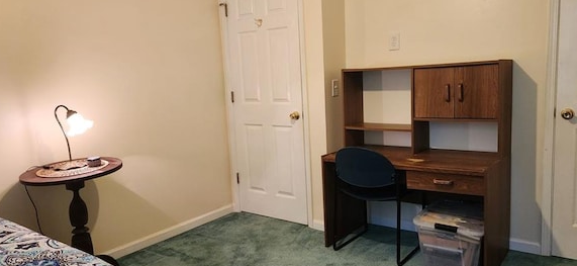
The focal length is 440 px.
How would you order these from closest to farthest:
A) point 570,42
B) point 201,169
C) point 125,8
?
point 570,42 → point 125,8 → point 201,169

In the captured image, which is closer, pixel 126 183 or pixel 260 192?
pixel 126 183

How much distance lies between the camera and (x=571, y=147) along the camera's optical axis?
8.27 ft

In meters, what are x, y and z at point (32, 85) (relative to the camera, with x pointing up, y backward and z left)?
(0.27, -2.58, 1.45)

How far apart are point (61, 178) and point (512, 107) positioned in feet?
8.49

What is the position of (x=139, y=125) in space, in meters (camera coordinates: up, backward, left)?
(0.05, -3.14, 1.04)

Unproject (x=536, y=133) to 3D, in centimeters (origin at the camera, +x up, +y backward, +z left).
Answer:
(0, -263, -149)

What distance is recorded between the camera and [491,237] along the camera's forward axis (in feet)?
7.85

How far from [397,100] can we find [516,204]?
3.33ft

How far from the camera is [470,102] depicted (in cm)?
257

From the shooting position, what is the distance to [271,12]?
336cm

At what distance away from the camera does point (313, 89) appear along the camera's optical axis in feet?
10.6

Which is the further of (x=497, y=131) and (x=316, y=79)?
(x=316, y=79)

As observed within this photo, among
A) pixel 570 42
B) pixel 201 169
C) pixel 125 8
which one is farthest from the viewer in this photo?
pixel 201 169

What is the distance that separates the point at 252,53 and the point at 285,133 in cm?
69

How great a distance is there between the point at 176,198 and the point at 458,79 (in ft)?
7.20

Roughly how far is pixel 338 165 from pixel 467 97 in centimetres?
87

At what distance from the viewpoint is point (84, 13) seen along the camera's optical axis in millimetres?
2809

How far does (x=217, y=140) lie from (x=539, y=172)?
2370 millimetres

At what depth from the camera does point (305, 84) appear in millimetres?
3268

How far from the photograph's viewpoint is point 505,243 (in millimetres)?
2694

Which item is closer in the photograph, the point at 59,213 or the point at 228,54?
the point at 59,213

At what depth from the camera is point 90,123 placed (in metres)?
2.62
